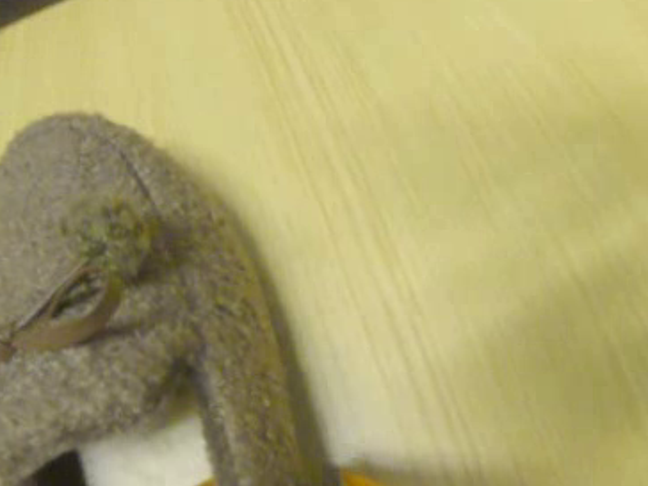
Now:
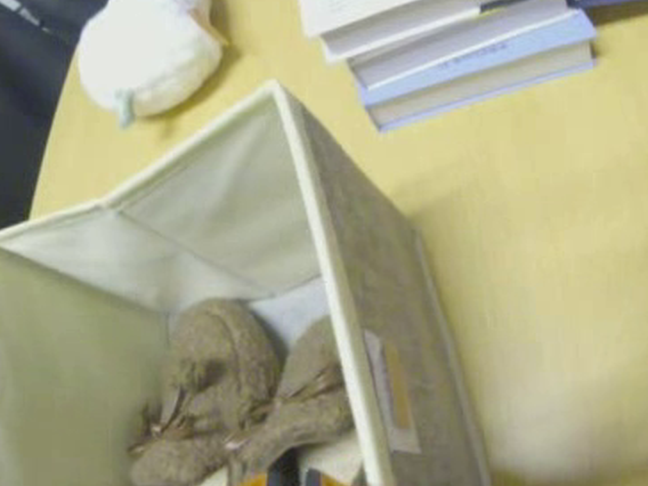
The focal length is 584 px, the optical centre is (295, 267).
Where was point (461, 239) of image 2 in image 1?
out of view
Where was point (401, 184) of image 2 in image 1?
out of view
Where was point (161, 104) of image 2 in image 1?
out of view
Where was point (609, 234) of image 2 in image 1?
out of view
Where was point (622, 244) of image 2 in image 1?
out of view
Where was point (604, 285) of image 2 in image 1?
out of view
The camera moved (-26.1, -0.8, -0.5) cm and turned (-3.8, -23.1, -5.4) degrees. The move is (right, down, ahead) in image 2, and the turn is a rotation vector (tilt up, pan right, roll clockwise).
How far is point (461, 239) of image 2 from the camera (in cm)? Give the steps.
In image 1: out of view, so can't triangulate
Depth ~ 35.1 cm
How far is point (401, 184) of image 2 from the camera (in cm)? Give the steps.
In image 1: out of view, so can't triangulate
Depth ~ 38.6 cm
